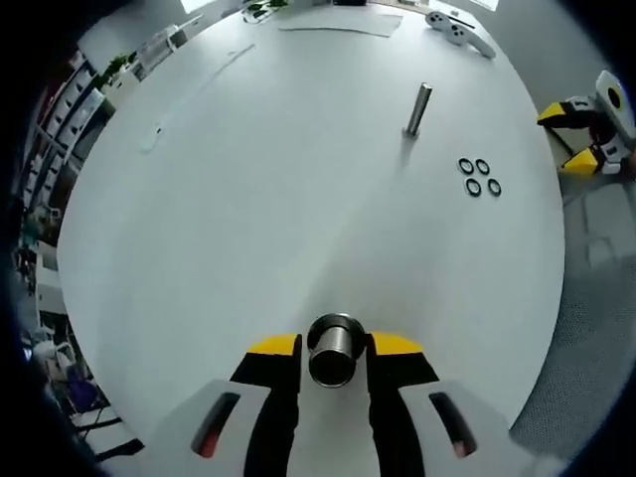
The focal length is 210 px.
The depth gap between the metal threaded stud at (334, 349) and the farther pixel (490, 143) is 9.3 centimetres.
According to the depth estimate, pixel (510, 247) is 14.3 centimetres from the camera.
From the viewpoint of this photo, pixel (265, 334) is 14.2 centimetres away.
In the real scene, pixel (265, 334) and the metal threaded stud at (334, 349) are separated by 8.5 centimetres, point to point.
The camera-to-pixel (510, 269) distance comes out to 13.9 centimetres.
